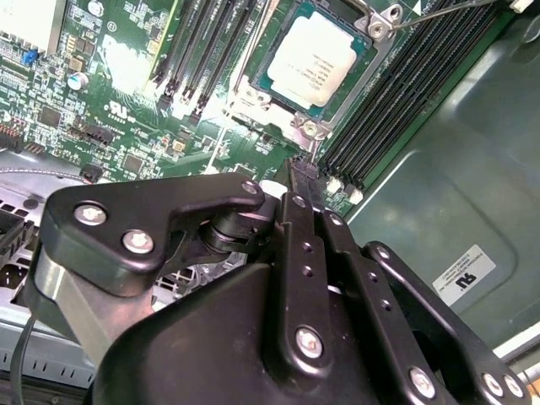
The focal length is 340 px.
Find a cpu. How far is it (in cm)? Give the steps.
Position in the image: (314, 59)
Endpoints: (289, 98), (335, 24)
Apparent span = √((335 - 289)² + (98 - 24)²) = 87 px
Physical span ≈ 4.9 cm
Distance = focal length · physical span / apparent span = 340 · 4.9 / 87 = 19.1 cm
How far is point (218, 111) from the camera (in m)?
0.221
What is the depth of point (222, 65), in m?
0.202
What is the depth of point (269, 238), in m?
0.119
